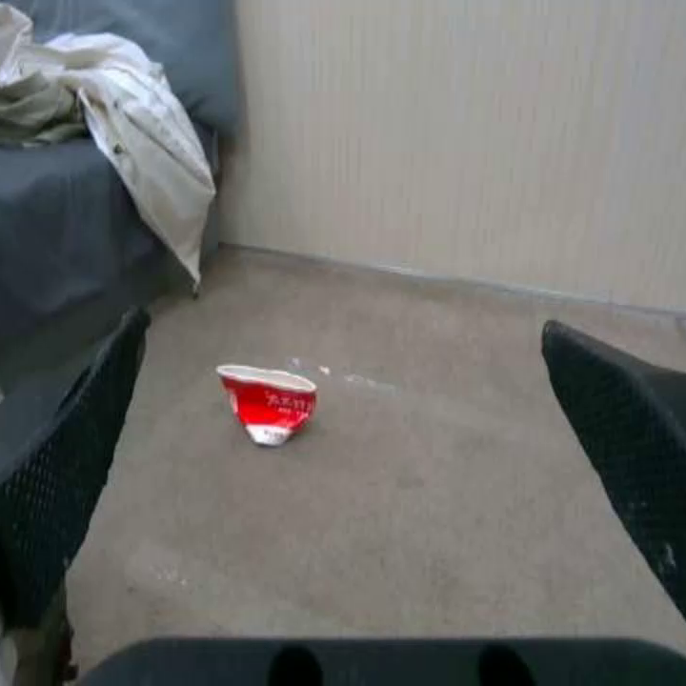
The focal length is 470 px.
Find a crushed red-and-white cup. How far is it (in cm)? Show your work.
Pixel: (272, 403)
Opposite edges: (229, 402), (311, 413)
Size in pixels = sqrt((311 - 229)^2 + (413 - 402)^2) = 83 px
Physical size ≈ 12.9 cm
Depth = focal length * physical size / size in pixels = 470 * 12.9 / 83 = 73.0 cm
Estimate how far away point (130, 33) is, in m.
1.051
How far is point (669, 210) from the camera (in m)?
0.950
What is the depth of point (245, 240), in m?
1.328
